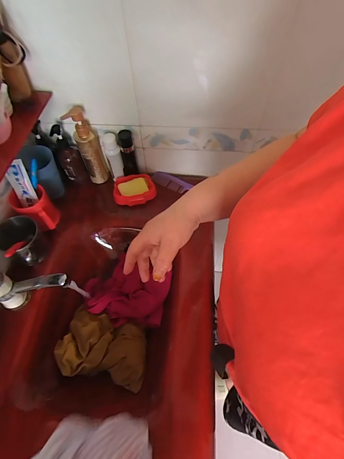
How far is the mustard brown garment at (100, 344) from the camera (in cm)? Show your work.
Edges: (56, 344), (145, 366)
Physical size ≈ 21.5 cm
Size in pixels = √((145 - 56)² + (366 - 344)²) = 92 px
Focal length ≈ 250 px
Depth = focal length × physical size / size in pixels = 250 × 21.5 / 92 = 58.4 cm
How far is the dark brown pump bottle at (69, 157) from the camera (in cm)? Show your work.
Edges: (54, 124), (81, 183)
Physical size ≈ 18.4 cm
Size in pixels = √((81 - 54)² + (183 - 124)²) = 65 px
Depth = focal length × physical size / size in pixels = 250 × 18.4 / 65 = 70.8 cm
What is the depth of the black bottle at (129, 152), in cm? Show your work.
Edges: (123, 129), (132, 174)
Physical size ≈ 13.2 cm
Size in pixels = √((132 - 123)² + (174 - 129)²) = 46 px
Depth = focal length × physical size / size in pixels = 250 × 13.2 / 46 = 71.7 cm
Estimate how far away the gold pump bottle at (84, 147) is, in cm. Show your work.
Edges: (70, 108), (106, 181)
Physical size ≈ 22.3 cm
Size in pixels = √((106 - 70)² + (181 - 108)²) = 81 px
Depth = focal length × physical size / size in pixels = 250 × 22.3 / 81 = 68.8 cm
